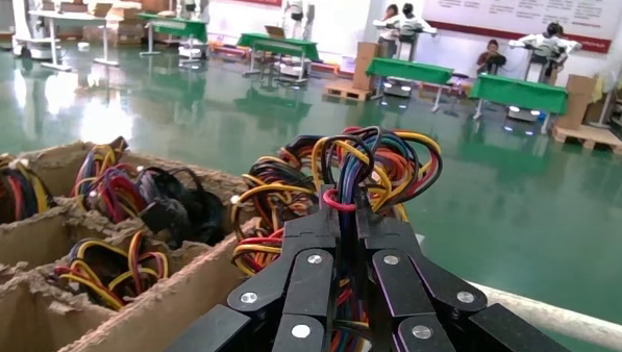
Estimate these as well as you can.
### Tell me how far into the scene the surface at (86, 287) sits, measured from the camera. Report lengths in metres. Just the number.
0.288

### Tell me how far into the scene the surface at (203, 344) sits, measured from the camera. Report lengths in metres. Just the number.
0.087

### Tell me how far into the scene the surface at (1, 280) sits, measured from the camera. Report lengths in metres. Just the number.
0.296

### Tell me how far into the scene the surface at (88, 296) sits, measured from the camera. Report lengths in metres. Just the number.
0.282

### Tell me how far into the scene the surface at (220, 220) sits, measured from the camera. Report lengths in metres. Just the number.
0.431

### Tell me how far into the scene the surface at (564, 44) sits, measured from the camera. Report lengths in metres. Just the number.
5.122

